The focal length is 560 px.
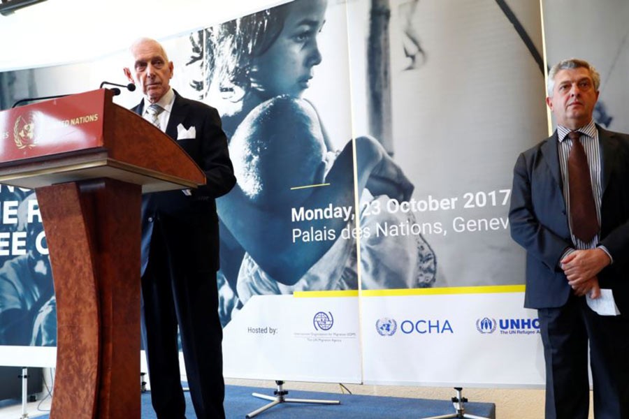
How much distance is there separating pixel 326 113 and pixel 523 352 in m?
1.59

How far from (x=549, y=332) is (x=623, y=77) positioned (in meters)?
1.20

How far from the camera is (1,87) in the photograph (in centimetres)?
389

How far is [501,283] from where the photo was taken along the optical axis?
2611 millimetres

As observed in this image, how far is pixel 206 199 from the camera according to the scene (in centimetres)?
206

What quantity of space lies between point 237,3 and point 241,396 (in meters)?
2.65

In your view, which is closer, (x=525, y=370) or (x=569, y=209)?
(x=569, y=209)

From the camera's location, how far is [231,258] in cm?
339

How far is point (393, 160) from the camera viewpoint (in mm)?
2885

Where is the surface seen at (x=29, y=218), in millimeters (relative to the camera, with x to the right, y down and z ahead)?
(-1900, 58, 3723)

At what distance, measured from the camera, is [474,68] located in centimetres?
273

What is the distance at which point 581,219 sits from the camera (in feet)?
6.86

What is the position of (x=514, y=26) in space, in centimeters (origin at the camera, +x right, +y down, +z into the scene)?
(95, -87, 265)

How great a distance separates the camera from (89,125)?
4.13 ft

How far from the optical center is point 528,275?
2205 mm

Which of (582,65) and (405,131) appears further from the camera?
(405,131)

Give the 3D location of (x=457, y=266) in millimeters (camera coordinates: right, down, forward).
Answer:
(694, 276, 2715)

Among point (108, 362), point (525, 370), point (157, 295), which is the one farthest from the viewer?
point (525, 370)

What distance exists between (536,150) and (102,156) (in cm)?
172

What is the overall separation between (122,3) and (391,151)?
280 centimetres

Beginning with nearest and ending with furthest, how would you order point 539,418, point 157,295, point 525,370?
point 157,295 < point 525,370 < point 539,418

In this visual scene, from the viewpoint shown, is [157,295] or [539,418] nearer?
[157,295]

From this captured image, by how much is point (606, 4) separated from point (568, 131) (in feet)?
2.39
